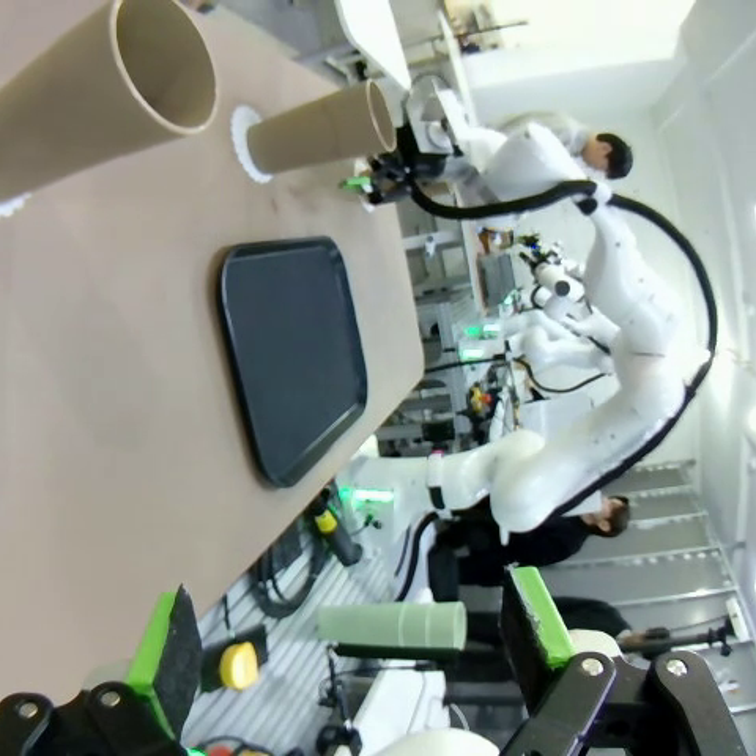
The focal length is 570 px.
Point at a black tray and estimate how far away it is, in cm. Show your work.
Pixel: (289, 315)
Edges: (273, 242), (317, 461)
Size in pixels = √((317 − 273)² + (461 − 242)²) = 223 px
True size ≈ 26.3 cm
Distance = focal length × true size / size in pixels = 570 × 26.3 / 223 = 67.2 cm
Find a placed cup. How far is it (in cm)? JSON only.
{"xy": [344, 125], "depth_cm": 57.9}
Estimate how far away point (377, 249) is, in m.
1.016
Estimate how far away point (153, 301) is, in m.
0.460
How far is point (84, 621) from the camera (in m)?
0.352
